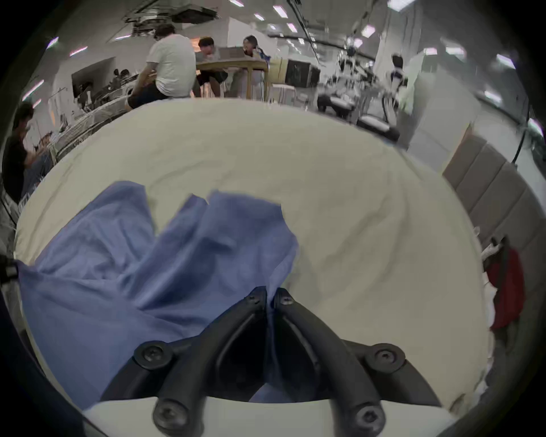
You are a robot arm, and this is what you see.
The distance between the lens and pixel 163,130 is 0.36 meters.
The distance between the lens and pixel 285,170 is 0.27 meters.
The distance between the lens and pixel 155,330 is 0.09 meters.
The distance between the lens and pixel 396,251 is 0.19 meters.
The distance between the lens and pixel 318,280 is 0.16 meters.
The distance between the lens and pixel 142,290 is 0.11 meters.
